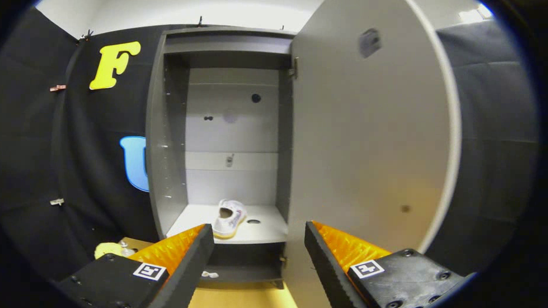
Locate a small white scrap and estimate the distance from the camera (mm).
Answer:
(211, 275), 473 mm

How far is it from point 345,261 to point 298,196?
33.1 cm

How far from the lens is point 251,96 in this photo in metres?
0.664

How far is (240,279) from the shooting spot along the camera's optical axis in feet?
1.546

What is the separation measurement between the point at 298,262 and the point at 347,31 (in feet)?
1.755

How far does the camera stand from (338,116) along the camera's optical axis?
27.0 cm

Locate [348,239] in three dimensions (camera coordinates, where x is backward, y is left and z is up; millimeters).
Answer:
(-111, -51, -66)

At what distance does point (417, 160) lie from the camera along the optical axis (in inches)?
5.41

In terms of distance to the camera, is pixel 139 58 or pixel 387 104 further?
pixel 139 58

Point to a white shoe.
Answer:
[228, 217]

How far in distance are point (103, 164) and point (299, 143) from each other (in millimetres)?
866

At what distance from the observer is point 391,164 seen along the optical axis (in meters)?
0.170

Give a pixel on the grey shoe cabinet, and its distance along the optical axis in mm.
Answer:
[169, 131], 478 mm

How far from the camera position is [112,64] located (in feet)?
2.027

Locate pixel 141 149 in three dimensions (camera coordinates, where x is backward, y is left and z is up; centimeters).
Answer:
(-69.3, 56.9, 1.4)

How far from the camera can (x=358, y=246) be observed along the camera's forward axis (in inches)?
3.94

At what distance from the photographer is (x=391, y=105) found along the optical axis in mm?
167

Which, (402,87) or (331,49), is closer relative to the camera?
(402,87)

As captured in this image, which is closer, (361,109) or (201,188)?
(361,109)

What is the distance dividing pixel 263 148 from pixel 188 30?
0.510 m
